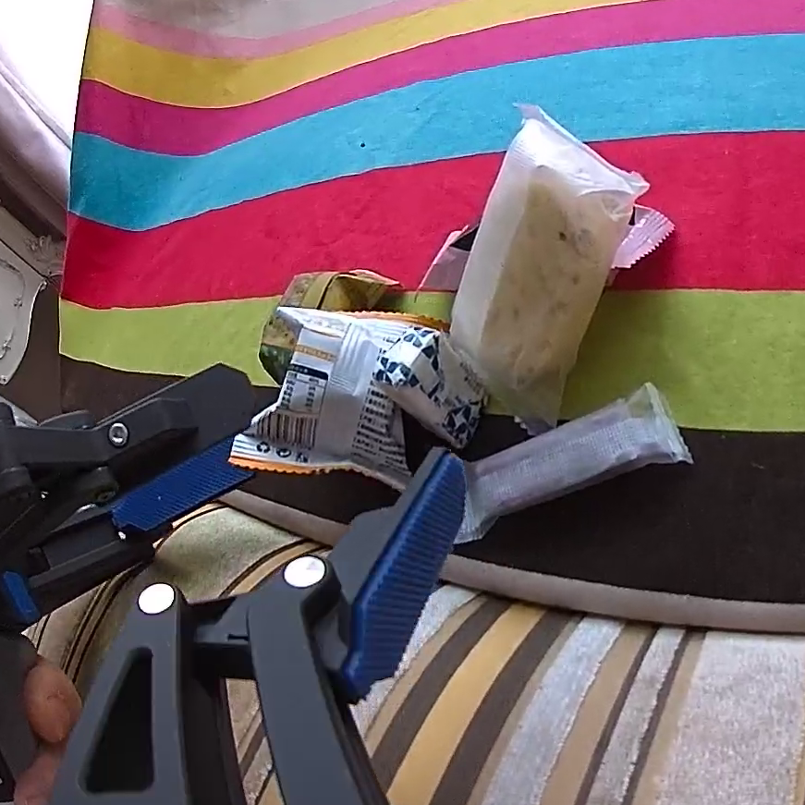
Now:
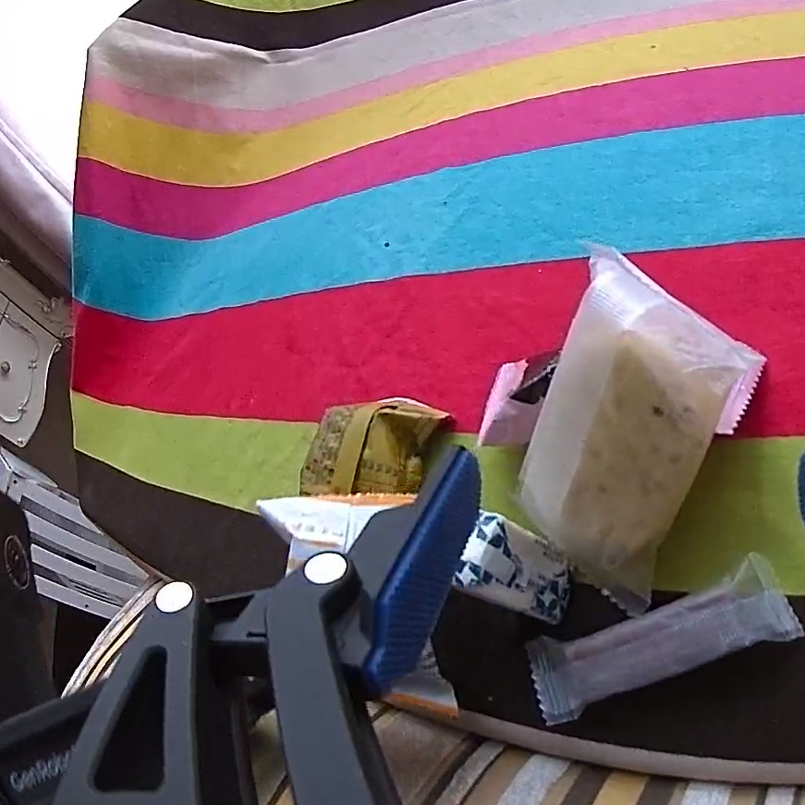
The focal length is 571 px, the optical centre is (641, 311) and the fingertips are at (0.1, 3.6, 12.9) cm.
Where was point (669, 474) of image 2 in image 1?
[571, 294]
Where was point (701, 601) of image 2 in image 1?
[596, 418]
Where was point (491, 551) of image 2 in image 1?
[422, 358]
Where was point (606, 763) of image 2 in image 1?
[506, 589]
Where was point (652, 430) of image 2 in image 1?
[558, 253]
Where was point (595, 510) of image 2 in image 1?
[508, 333]
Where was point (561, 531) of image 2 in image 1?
[480, 356]
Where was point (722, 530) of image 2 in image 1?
[624, 365]
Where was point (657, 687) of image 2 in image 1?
[553, 500]
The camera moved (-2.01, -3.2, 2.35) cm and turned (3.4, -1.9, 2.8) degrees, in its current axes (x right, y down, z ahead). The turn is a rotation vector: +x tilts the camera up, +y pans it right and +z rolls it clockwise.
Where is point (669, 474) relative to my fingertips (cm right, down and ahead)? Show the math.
Same point in image 1: (571, 294)
Lens distortion: small
Corrected for the turn = (571, 294) rotated by (-3.4, 1.9, -2.8) degrees = (590, 331)
Shift in y = 331 - 474 = -143 px
Pixels from centre = 331 - 311 = 20 px
Depth = (focal length × move down - pixels from centre × move ahead) / shift = (571 × (-3.2) - 20 × 2.35) / (-143) = (-1827.2 - 47) / (-143) = -1874.2 / (-143) = 13.1 cm
Right of the camera ≈ 0.7 cm
Down from the camera ≈ 3.9 cm
Offset = (right, down, depth) - fingertips = (0.7, 3.9, 13.1) - (0.1, 3.6, 12.9) = (0.6, 0.3, 0.2) cm
Is that point where the fingertips would close? yes
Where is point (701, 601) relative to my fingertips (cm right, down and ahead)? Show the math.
Same point in image 1: (596, 418)
Lens distortion: too large to triangulate
Depth ≈ 12.4 cm
Right of the camera ≈ 1.4 cm
Down from the camera ≈ 7.0 cm
Offset = (right, down, depth) - fingertips = (1.4, 7.0, 12.4) - (0.1, 3.6, 12.9) = (1.3, 3.4, -0.5) cm
Is that point where the fingertips would close? no
